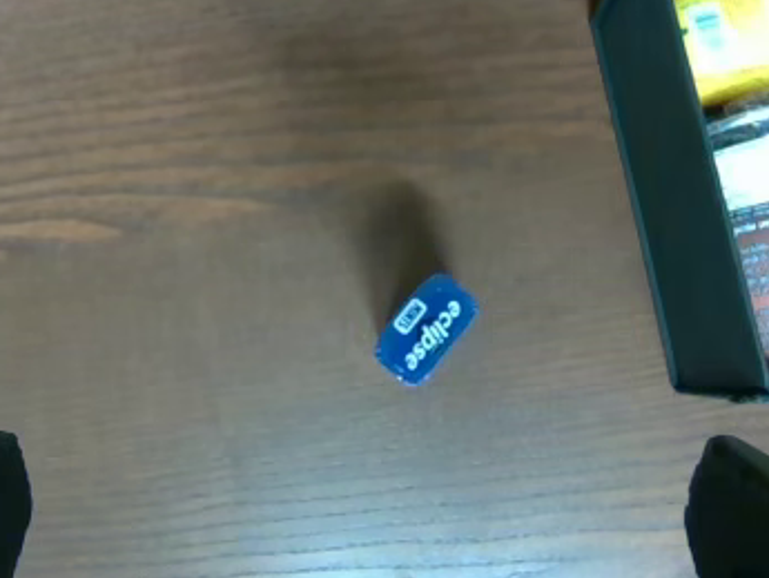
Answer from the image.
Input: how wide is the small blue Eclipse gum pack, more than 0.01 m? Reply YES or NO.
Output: YES
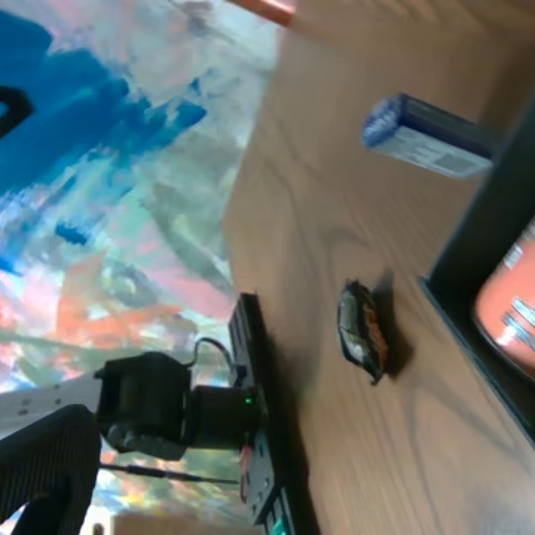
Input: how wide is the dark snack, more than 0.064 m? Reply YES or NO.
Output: NO
